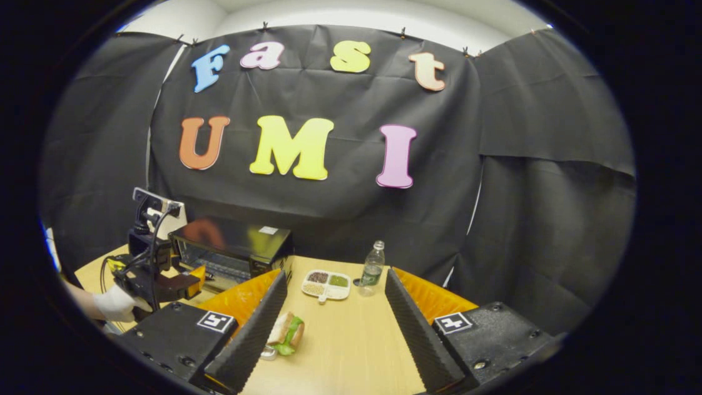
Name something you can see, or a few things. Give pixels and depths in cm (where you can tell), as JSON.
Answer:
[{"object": "divided dish", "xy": [326, 284], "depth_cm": 62.0}, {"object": "water bottle", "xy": [371, 268]}]

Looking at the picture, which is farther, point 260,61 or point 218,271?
point 260,61

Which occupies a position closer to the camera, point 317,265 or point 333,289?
point 333,289

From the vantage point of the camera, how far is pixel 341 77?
0.754 meters

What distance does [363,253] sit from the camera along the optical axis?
870 millimetres

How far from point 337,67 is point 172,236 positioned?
0.999 meters

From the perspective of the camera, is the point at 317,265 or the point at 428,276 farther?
the point at 428,276

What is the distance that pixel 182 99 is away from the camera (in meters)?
0.663

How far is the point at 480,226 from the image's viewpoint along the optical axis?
788 millimetres

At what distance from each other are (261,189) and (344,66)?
2.469 ft

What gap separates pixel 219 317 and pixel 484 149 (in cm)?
105.9

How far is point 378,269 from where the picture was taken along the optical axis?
0.581 meters

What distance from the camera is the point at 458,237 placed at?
88.3 centimetres

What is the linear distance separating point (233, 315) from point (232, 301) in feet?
0.053

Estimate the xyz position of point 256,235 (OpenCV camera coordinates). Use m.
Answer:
(-0.276, 0.129, 0.532)

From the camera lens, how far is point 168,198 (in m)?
0.773

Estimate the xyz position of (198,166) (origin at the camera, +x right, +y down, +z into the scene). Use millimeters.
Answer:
(-749, -170, 763)

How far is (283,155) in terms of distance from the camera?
0.802 meters
